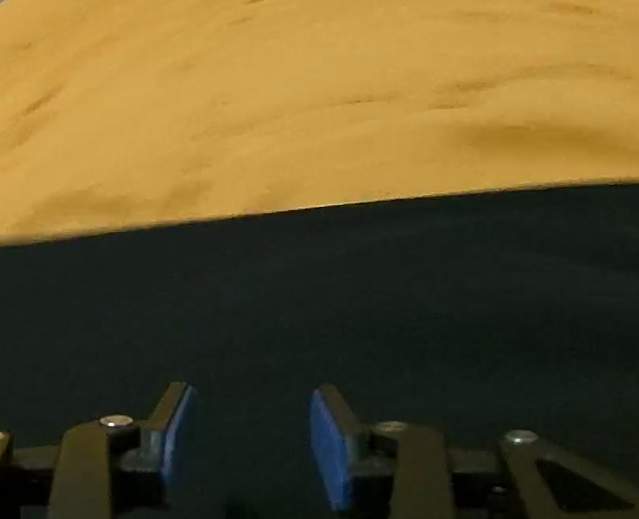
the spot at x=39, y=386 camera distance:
229 millimeters
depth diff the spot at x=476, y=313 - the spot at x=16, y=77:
-468 millimeters
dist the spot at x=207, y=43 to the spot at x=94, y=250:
407 millimeters
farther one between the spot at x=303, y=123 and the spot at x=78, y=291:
the spot at x=303, y=123
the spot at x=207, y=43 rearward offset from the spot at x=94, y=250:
328 millimeters
